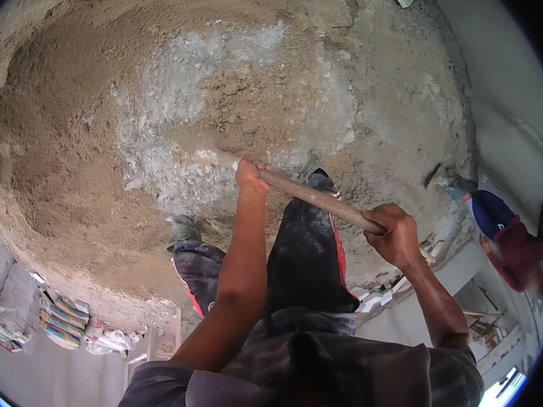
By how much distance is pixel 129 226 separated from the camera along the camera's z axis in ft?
3.230

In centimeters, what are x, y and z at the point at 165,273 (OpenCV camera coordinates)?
(-76.2, 51.1, 131.6)

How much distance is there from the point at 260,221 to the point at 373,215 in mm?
224

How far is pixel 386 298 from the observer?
2.181 metres

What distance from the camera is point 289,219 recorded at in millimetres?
652

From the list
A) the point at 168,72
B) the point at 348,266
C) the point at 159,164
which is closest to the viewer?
the point at 168,72

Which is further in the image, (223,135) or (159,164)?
(159,164)

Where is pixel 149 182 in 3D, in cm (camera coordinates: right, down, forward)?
(-51.9, -9.3, 78.0)

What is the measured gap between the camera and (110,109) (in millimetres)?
614

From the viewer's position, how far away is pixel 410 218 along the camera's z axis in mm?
302

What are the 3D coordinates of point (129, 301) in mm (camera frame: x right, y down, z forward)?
(-1374, 971, 1534)

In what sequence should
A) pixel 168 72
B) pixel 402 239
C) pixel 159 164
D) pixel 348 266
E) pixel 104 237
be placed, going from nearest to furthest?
pixel 402 239 → pixel 168 72 → pixel 159 164 → pixel 104 237 → pixel 348 266

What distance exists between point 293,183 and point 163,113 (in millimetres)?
504

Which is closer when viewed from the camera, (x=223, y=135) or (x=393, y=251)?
(x=393, y=251)

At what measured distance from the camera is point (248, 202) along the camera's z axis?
1.425 ft

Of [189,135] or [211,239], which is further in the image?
[211,239]

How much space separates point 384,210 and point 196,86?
25.60 inches

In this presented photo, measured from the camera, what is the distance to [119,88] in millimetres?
586

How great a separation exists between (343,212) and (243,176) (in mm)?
231

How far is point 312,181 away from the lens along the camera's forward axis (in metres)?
0.725

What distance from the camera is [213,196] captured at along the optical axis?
0.726 metres

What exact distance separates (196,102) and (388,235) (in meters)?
0.648

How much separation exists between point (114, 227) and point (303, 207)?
1040mm
